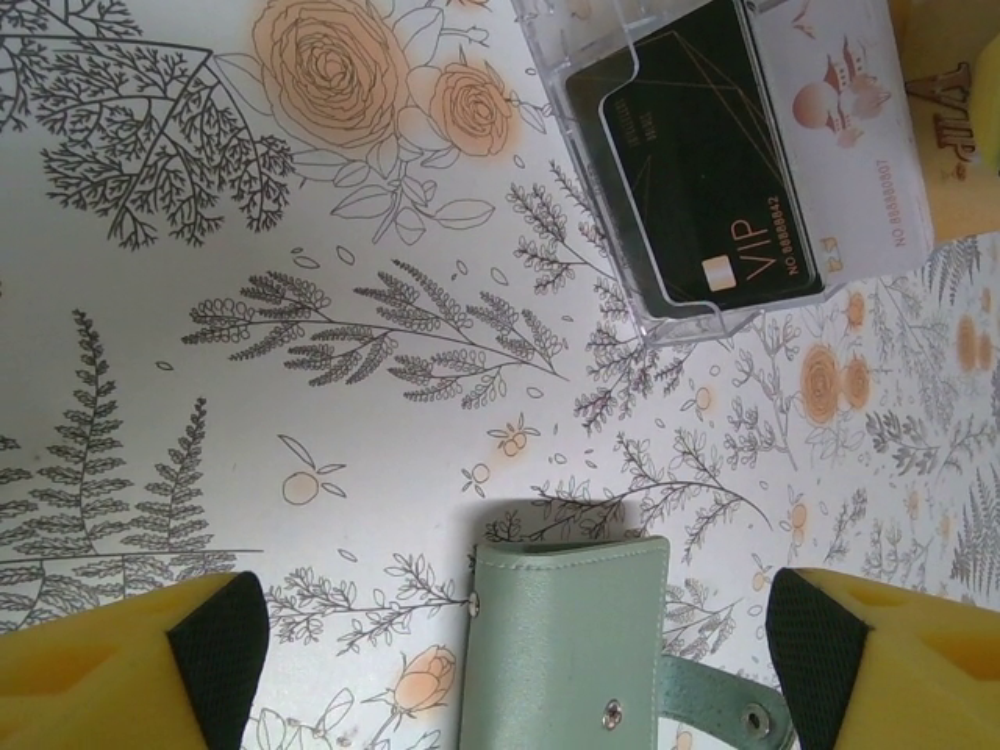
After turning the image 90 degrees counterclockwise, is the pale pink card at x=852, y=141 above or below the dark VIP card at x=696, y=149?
Above.
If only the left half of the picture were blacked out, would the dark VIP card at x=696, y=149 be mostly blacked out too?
No.
